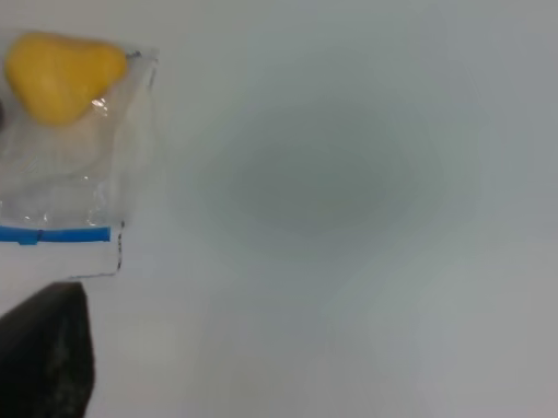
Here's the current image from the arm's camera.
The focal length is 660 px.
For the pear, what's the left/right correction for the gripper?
7 in left.
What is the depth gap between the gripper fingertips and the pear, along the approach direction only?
15 in.
